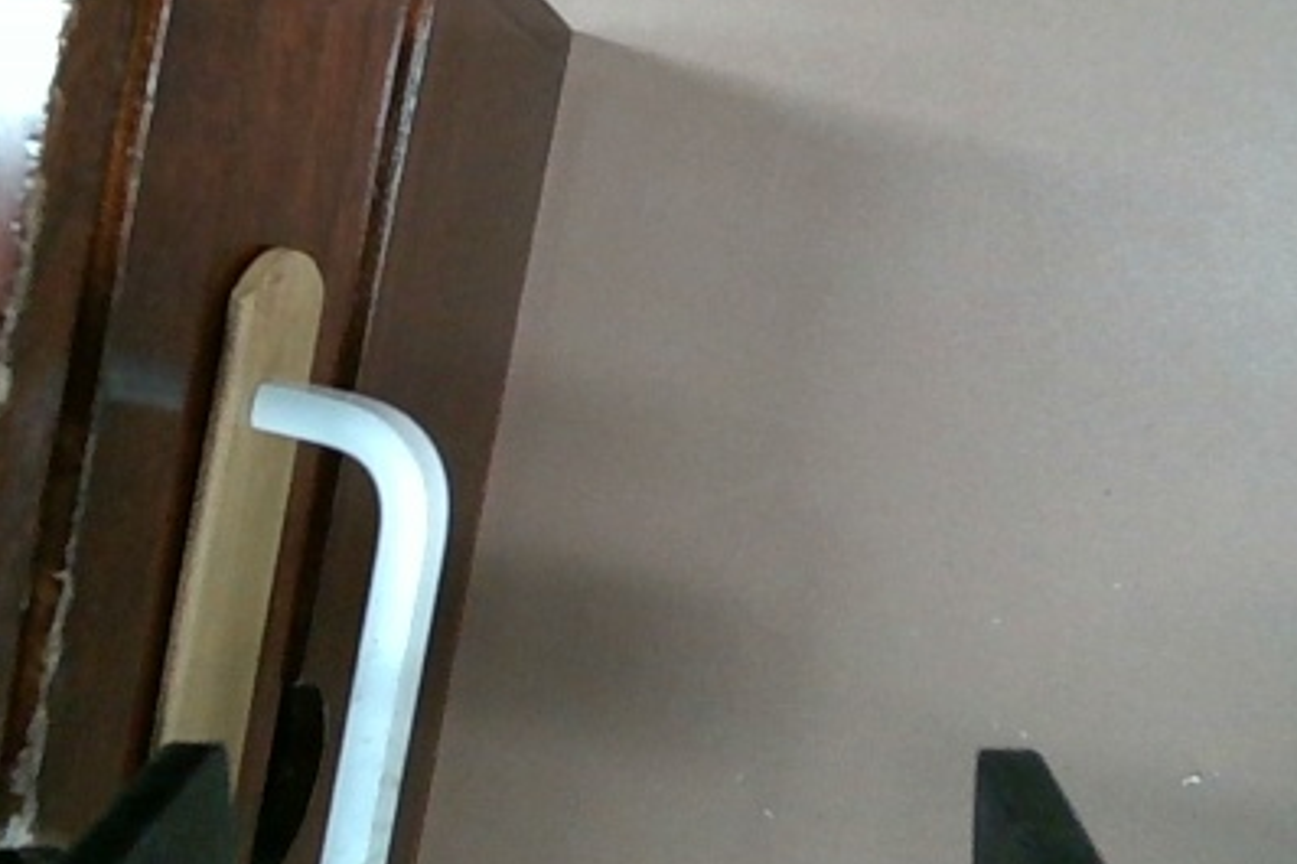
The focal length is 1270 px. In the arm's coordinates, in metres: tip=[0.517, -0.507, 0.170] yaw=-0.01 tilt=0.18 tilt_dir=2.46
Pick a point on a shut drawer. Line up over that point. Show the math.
Shut drawer: at (281, 357)
Spot straight below the gripper: (738, 579)
Gap right in the picture ≈ -0.056 m
Gap up in the picture ≈ 0.061 m
Picture right, in the arm's axes = (cos(yaw), sin(yaw)) = (cos(-0.01), sin(-0.01)) = (1.000, -0.010)
Picture up, in the arm's axes = (-sin(yaw), cos(yaw)) = (0.010, 1.000)
Move = gap right × picture right + gap up × picture up = -0.056 × (1.000, -0.010) + 0.061 × (0.010, 1.000) = (-0.055, 0.062) m
Goal = tip + move = (0.517, -0.507) + (-0.055, 0.062) = (0.462, -0.445) m
Length of the move = √((-0.055)² + 0.062²) = 0.083 m
Lined up to begin with (within 0.02 m)? 0.083 ≥ 0.02, so no
